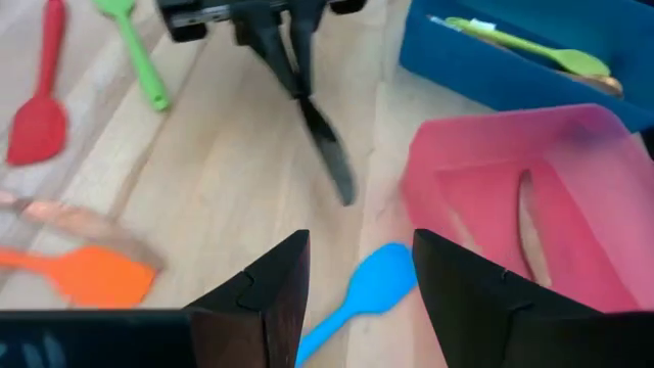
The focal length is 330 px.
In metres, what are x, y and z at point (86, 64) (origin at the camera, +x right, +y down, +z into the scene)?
(-0.233, -0.117, 0.317)

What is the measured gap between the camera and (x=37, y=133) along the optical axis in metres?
0.274

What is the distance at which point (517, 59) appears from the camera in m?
0.298

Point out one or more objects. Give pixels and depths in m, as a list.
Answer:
- blue spatula (369, 286): 0.247 m

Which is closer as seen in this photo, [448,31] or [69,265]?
[69,265]

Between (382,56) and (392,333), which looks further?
(382,56)

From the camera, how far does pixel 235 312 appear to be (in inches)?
2.23

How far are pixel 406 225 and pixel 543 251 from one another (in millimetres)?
120

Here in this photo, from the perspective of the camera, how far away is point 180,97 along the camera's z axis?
1.026 ft

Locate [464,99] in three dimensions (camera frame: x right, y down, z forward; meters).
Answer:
(0.148, -0.094, 0.359)

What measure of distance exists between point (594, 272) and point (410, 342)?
17.7 cm

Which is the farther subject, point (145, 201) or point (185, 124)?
point (185, 124)

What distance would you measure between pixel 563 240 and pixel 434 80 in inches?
7.93

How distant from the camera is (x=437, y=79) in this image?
36.0 centimetres

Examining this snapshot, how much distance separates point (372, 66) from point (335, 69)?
1.66 inches

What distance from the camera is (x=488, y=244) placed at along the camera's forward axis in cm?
27.9

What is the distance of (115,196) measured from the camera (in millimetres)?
259

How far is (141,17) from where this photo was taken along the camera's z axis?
0.357 metres
